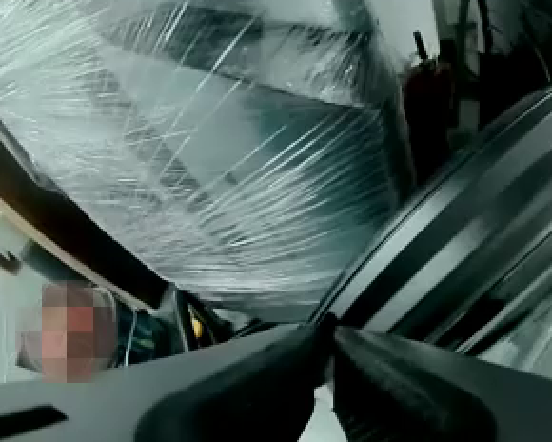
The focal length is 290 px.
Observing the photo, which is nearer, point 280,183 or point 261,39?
point 261,39

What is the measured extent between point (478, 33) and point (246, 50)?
29.10 inches

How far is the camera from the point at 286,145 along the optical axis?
35.7 cm

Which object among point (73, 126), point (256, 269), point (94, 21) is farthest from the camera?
point (256, 269)

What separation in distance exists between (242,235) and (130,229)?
9.52 inches

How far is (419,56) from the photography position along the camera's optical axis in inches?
25.59

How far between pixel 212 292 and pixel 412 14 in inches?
44.74

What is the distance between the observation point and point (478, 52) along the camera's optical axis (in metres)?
0.603

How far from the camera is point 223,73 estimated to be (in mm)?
295

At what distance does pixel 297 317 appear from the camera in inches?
30.14

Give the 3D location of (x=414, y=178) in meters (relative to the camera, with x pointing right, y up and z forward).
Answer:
(0.260, 0.079, 0.498)

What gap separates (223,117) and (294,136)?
0.292 ft

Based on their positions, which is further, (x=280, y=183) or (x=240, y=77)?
(x=280, y=183)

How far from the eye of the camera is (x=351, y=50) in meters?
0.309

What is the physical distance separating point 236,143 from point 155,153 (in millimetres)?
119

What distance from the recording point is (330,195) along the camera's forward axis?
416 millimetres

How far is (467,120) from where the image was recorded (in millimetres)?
796

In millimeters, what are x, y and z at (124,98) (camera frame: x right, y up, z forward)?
(-189, 144, 321)

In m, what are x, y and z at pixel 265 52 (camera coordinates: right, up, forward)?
(-0.016, 0.182, 0.283)

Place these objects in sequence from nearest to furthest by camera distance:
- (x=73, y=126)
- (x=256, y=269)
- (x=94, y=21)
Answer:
(x=94, y=21) < (x=73, y=126) < (x=256, y=269)

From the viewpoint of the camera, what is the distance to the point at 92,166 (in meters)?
0.427

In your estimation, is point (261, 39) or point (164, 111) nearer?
point (261, 39)

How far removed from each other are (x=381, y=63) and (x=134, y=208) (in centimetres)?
46.7
